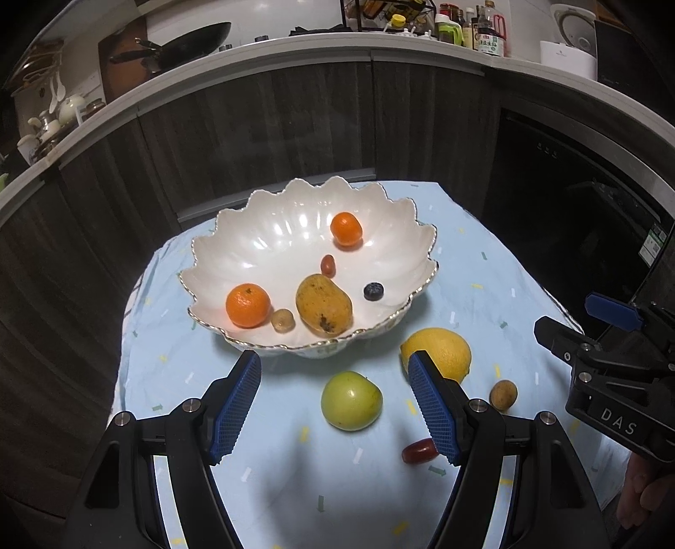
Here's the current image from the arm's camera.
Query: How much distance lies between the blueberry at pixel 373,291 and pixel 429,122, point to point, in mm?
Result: around 599 millimeters
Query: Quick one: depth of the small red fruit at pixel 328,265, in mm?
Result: around 307 millimeters
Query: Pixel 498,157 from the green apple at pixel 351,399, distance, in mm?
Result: around 826 millimeters
